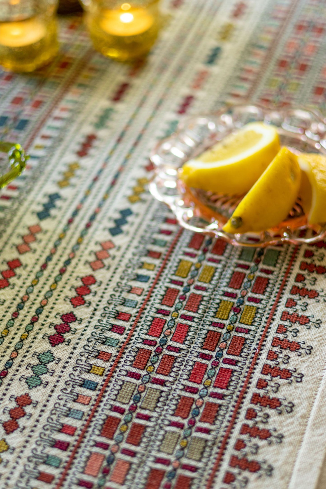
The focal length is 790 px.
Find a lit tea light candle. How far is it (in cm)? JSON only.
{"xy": [126, 21], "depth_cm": 56.7}
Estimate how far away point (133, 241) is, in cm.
48.4
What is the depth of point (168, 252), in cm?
47.8
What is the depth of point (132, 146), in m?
0.534
